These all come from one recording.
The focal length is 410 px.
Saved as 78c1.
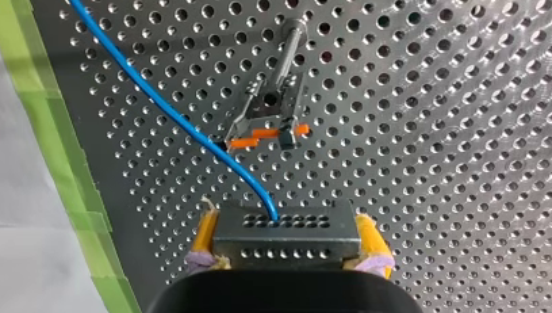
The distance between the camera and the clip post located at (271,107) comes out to 18.8 cm.
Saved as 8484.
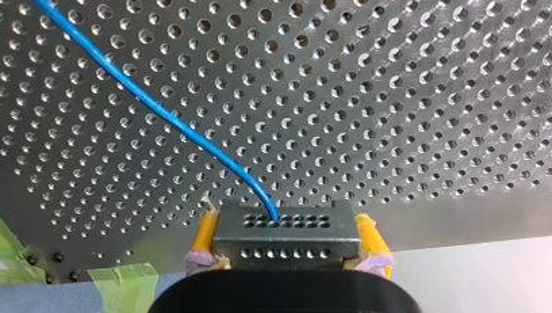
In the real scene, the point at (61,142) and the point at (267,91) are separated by 17.0 cm, point to point.
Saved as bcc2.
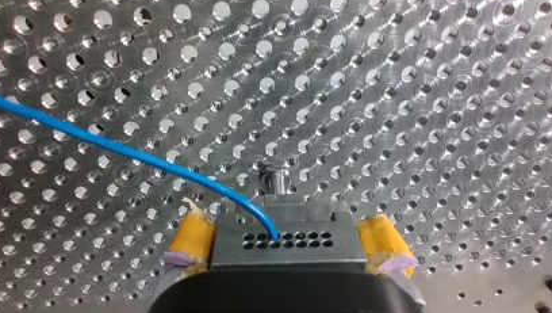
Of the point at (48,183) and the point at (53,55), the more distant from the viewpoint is the point at (48,183).
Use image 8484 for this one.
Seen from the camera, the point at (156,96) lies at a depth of 29.8 cm.
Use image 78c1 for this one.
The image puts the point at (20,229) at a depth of 44.3 cm.
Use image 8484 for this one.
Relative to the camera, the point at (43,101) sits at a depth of 30.4 cm.
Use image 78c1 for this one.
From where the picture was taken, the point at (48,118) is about 35.7 cm away.
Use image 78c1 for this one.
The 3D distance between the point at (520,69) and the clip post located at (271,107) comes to 19.8 cm.
